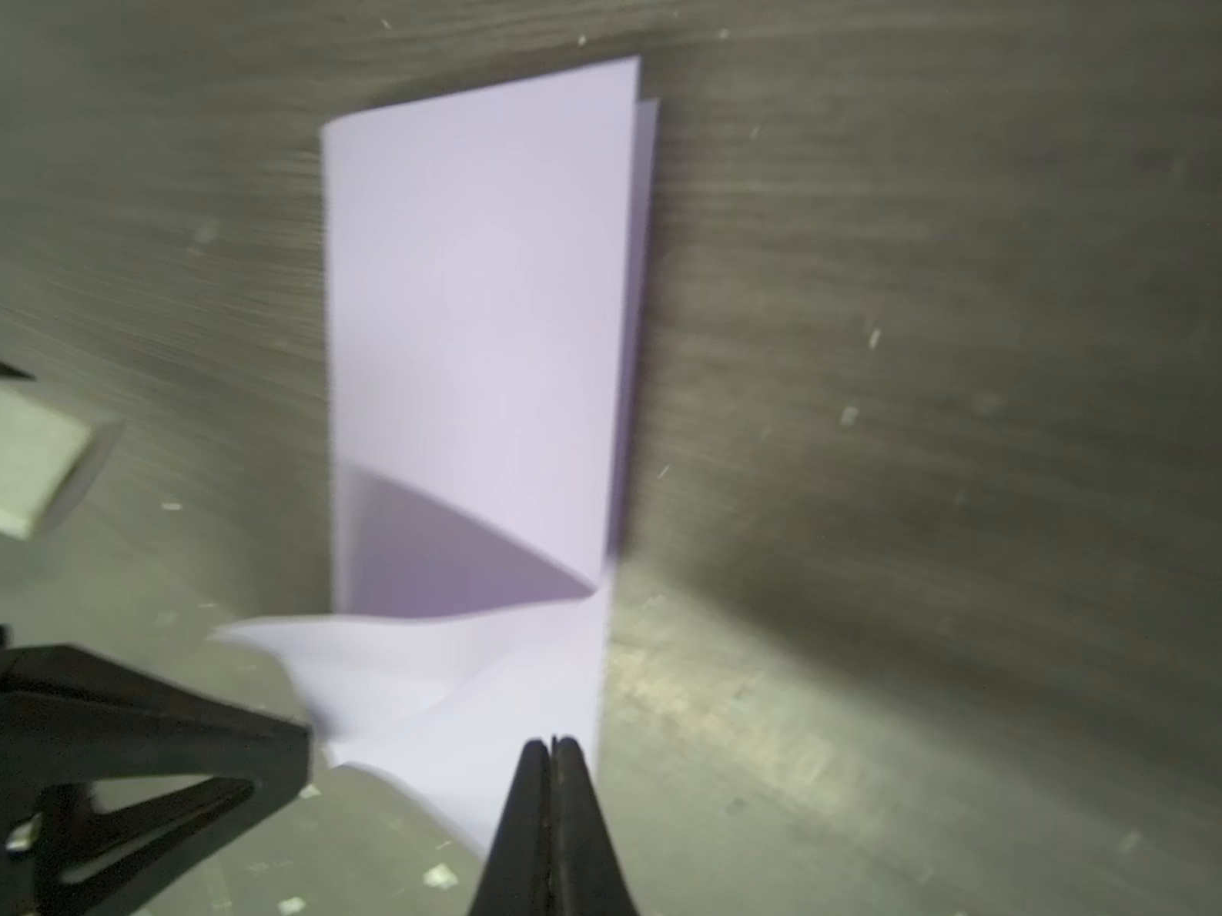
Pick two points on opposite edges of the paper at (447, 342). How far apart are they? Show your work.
Actual span: about 20.9 cm
Edge pixels: (398, 789), (476, 89)
Span in the image = sqrt((476 - 398)^2 + (789 - 89)^2) = 704 px
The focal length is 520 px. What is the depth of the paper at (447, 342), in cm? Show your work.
Depth = focal length * actual span / span in the image = 520 * 20.9 / 704 = 15.4 cm
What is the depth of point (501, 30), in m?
0.13
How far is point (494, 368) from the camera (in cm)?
14.3
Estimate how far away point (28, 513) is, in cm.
11.5
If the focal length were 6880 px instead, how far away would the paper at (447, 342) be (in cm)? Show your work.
Depth = focal length * actual span / span in the image = 6880 * 20.9 / 704 = 204.2 cm
